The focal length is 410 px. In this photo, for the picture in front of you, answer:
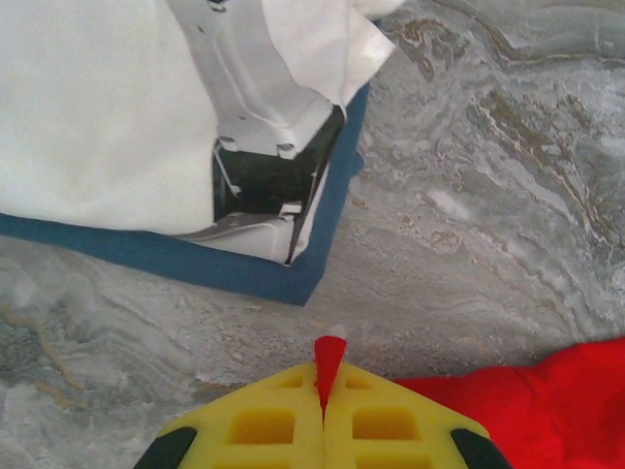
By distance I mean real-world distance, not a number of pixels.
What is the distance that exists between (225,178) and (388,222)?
0.448 feet

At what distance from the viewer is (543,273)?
11.00 inches

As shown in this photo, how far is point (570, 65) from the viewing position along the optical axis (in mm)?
313

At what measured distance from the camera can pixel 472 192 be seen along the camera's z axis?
279mm

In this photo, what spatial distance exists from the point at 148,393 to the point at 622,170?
14.40 inches

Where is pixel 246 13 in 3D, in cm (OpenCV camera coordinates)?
(-3.1, -10.3, 18.8)

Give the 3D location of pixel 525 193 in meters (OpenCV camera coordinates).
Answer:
(0.152, -0.029, 0.287)

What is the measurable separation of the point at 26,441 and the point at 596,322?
35.9 cm

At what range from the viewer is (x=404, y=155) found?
275mm

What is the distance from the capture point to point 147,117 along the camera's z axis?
15.5 centimetres

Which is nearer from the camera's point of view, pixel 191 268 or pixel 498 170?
pixel 191 268

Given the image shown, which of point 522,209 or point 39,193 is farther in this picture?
point 522,209

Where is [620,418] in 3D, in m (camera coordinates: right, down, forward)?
(0.199, 0.119, 0.257)

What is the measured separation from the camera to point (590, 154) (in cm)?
30.3

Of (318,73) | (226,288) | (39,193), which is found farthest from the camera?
(226,288)

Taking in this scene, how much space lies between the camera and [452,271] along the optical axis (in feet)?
0.878

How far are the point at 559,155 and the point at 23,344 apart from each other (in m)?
0.368

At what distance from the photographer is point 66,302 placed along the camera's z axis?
0.224 m

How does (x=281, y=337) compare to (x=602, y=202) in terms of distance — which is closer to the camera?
(x=281, y=337)

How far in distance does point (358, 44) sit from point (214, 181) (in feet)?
0.373

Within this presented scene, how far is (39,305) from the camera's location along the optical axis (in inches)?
8.72

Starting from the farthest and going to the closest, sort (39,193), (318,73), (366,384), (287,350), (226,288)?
(287,350), (226,288), (318,73), (39,193), (366,384)

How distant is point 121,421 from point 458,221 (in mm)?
238
